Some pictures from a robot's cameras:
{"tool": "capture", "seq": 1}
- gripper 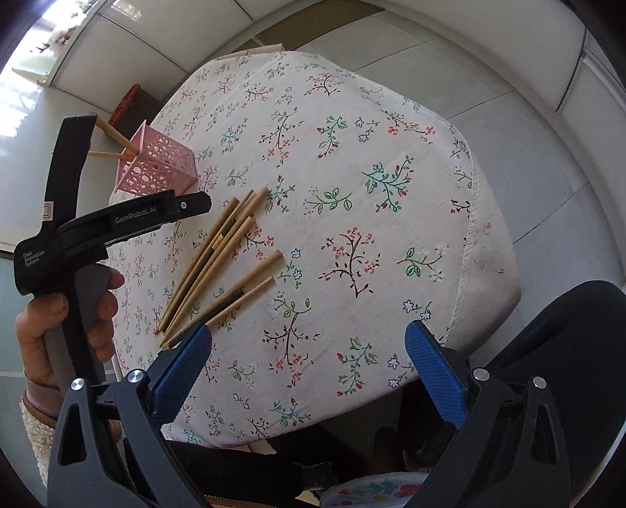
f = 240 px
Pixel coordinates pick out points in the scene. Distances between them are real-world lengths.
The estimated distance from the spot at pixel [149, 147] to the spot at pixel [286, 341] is 11.0 inches.
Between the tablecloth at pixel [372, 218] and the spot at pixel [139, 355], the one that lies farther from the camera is the spot at pixel [139, 355].
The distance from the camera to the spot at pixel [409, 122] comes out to 8.0 inches.
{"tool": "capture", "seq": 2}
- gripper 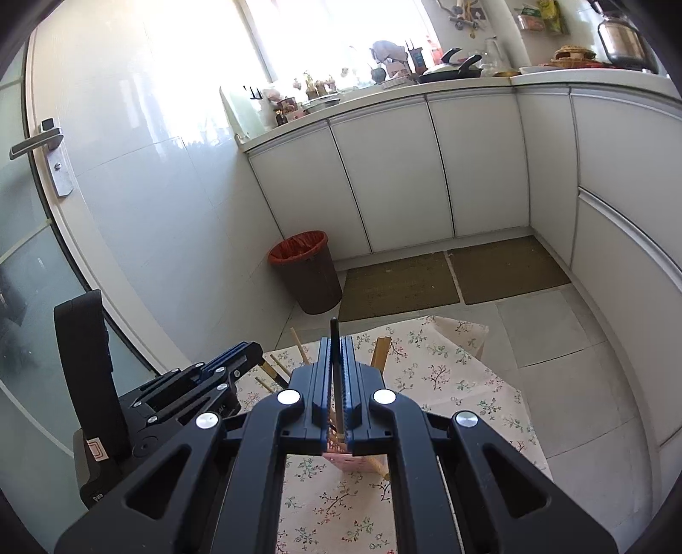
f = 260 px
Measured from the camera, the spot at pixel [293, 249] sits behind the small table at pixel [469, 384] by 31.1 inches.
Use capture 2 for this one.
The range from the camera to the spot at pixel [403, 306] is 40.2 inches.
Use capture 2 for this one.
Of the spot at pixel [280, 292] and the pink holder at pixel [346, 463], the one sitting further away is the spot at pixel [280, 292].
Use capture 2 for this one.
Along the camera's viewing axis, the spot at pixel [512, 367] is 24.6 inches out.
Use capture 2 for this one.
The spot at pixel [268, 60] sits 48.8 inches from the camera.
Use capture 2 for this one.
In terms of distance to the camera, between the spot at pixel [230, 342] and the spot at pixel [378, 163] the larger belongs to the spot at pixel [378, 163].
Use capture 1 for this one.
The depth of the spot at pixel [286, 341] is 8.3 inches.
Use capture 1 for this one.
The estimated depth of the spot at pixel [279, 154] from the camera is 9.7 inches.
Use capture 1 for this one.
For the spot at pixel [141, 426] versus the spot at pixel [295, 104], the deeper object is the spot at pixel [295, 104].
